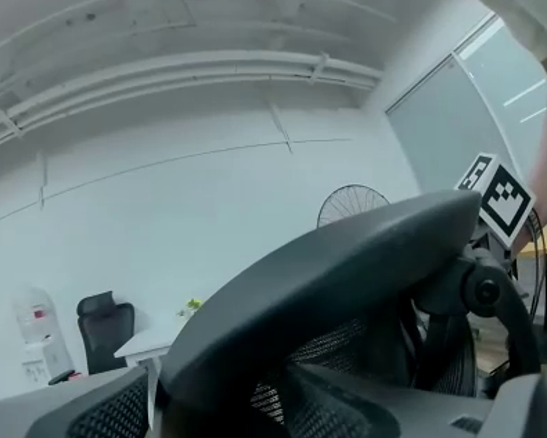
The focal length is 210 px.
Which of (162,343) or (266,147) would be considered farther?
(266,147)

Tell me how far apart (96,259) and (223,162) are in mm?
1571

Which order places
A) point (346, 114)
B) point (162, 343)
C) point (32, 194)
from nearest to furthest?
point (162, 343) < point (32, 194) < point (346, 114)

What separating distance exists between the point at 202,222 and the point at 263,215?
600mm

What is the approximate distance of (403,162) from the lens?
278.6 centimetres

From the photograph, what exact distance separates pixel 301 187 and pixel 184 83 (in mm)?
1602

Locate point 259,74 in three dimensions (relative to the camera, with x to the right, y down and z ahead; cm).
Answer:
(-8.0, -159.9, 220.7)

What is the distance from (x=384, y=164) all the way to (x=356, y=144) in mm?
502

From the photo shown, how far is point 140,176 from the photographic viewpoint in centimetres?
180.6

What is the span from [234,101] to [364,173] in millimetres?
1883

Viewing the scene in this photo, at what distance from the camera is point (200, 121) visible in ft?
7.49

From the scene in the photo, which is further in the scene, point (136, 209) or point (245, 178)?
point (245, 178)

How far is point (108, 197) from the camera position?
1.62 m

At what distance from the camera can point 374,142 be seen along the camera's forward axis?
3.10 metres

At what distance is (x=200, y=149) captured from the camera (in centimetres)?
214.0

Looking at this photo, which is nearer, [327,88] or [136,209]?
[136,209]

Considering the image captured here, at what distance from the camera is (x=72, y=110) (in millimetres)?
1355

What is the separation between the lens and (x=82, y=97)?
1.35 meters

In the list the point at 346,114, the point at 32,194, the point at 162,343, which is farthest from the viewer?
the point at 346,114

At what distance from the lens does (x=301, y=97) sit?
3022 mm

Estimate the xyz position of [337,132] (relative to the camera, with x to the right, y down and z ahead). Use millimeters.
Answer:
(897, -1198, 2974)

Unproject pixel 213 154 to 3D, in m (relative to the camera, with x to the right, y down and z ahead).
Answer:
(-0.597, -0.695, 2.168)

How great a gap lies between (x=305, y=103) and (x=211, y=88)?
129.3 centimetres
